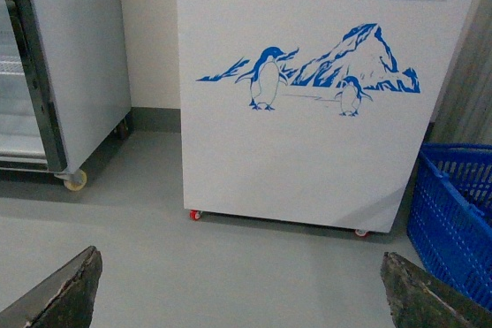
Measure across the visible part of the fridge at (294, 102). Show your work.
Actual span ≈ 49.8 cm
Opposite edges: (181, 102), (435, 102)
Span in the image = 435 - 181 = 254 px
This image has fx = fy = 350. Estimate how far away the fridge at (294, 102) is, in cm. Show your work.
Depth = focal length * actual span / span in the image = 350 * 49.8 / 254 = 68.6 cm
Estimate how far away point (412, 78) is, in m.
0.650
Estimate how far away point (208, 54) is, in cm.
69.4
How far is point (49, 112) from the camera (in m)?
0.878
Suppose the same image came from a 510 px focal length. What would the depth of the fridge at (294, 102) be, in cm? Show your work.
Depth = focal length * actual span / span in the image = 510 * 49.8 / 254 = 100.0 cm
